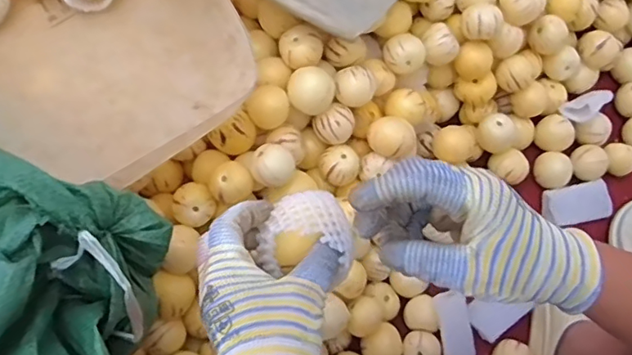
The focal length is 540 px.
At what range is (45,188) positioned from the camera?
1.500ft

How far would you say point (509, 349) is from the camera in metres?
0.778

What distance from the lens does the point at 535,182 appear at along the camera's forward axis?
0.866m

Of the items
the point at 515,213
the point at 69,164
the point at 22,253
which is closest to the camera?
the point at 515,213

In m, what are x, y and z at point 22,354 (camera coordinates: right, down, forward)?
(-0.224, 0.136, 0.433)

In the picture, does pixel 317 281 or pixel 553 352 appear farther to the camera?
pixel 553 352

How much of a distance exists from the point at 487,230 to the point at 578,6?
66.9 cm

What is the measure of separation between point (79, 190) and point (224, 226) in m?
0.171

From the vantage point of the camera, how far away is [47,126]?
0.677m

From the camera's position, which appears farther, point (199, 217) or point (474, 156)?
point (474, 156)

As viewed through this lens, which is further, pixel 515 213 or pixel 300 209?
pixel 300 209

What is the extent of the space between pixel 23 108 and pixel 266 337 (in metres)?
0.523

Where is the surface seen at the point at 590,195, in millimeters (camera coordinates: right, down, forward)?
(441, 30, 847)

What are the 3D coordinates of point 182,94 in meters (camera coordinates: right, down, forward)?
(-0.160, -0.100, 0.668)

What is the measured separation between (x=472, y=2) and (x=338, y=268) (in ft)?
1.886

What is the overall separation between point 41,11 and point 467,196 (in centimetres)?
67.4

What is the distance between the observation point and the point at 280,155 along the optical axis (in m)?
0.683

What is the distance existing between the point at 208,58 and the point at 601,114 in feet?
2.049

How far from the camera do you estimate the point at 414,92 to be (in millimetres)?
772

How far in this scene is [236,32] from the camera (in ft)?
2.073

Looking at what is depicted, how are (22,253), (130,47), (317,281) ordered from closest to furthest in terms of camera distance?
(317,281) < (22,253) < (130,47)

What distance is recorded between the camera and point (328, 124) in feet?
2.396

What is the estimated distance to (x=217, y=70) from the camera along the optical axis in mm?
664
